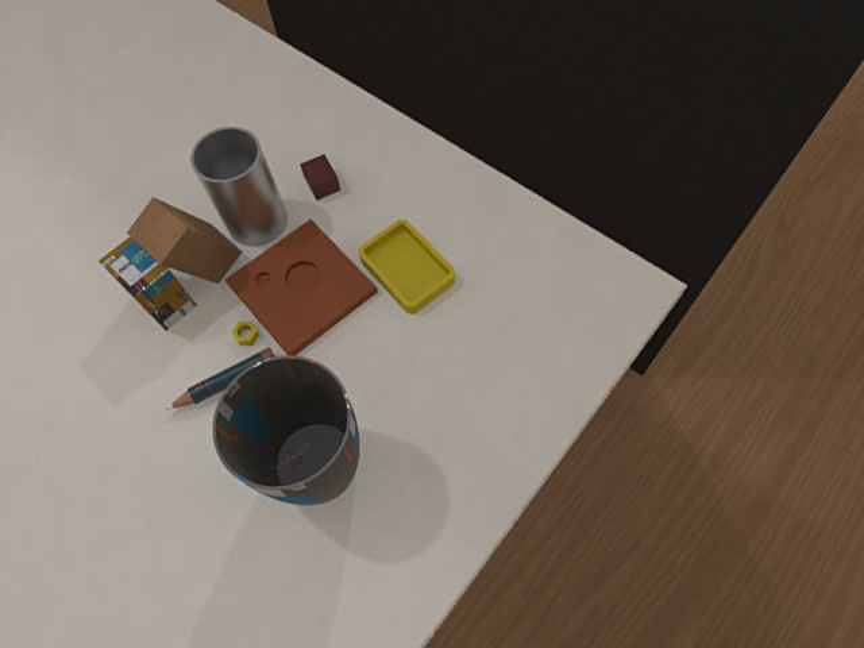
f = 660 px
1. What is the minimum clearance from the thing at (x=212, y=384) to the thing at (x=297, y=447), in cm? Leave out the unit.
6.1
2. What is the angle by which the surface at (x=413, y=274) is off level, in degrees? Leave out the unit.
0
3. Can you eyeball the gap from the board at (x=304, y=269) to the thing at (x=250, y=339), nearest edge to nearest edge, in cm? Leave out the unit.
0.5
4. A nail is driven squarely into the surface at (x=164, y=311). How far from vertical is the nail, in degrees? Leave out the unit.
90
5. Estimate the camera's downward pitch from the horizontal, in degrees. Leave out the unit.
65
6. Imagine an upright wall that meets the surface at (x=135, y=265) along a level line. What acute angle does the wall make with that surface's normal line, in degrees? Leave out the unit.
0
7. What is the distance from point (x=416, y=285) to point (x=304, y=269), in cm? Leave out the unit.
10.6
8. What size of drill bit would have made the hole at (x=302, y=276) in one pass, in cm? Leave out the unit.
3.2
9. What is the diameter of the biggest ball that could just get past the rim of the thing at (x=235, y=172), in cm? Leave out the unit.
5.4
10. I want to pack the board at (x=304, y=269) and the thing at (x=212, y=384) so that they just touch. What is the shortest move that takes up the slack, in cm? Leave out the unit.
0.8
